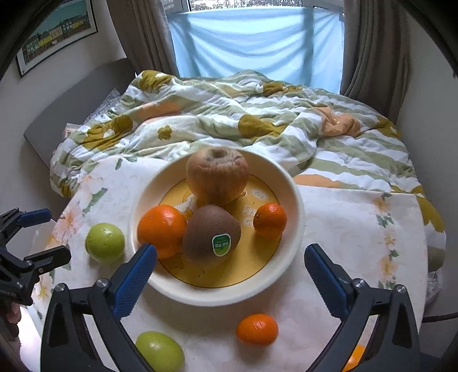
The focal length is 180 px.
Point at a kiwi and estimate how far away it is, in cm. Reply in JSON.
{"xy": [212, 234], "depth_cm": 15.1}
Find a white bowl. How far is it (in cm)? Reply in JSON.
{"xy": [268, 171], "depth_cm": 21.9}
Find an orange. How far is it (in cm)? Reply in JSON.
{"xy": [161, 227], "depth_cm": 15.8}
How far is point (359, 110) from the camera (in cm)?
65.9
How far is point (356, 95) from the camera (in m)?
0.802
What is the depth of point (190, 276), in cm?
17.0
